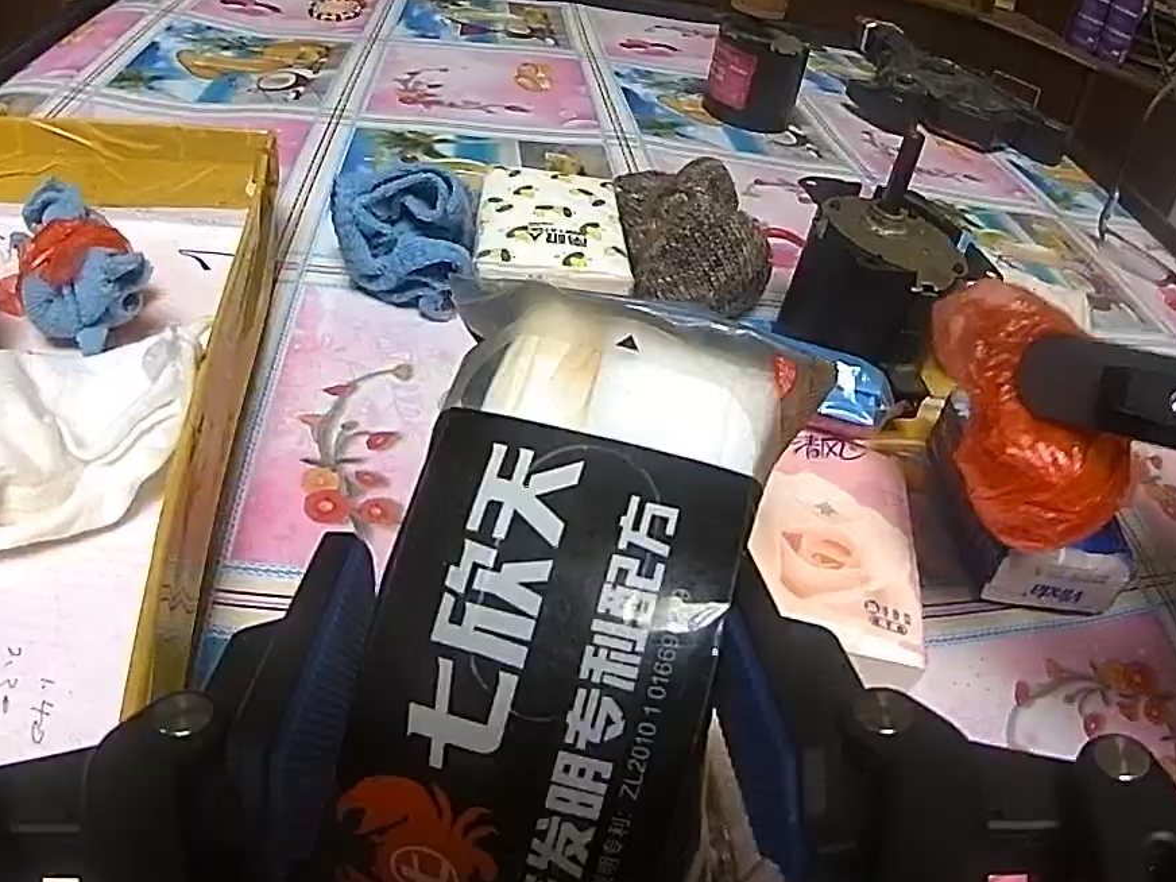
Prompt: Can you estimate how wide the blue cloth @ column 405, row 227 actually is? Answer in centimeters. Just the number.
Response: 4.5

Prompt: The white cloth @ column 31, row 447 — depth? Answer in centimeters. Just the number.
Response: 17.5

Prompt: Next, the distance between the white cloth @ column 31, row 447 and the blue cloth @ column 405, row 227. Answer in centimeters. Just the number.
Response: 14.4

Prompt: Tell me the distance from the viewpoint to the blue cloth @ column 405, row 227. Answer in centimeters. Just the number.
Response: 27.7

